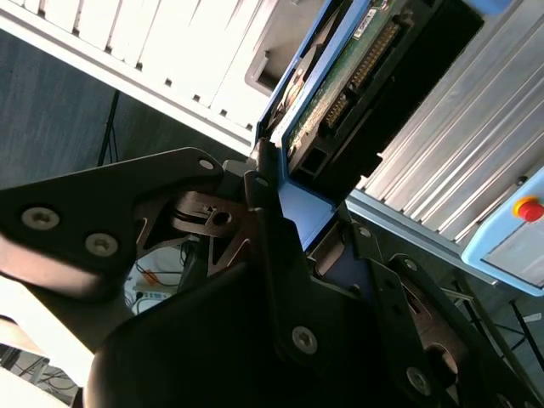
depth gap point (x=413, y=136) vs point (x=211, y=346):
16.1 inches
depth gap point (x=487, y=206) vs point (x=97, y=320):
18.4 inches
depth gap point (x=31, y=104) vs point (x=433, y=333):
44.6 inches
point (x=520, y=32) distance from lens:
15.8 inches
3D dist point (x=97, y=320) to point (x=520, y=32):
20.7 inches
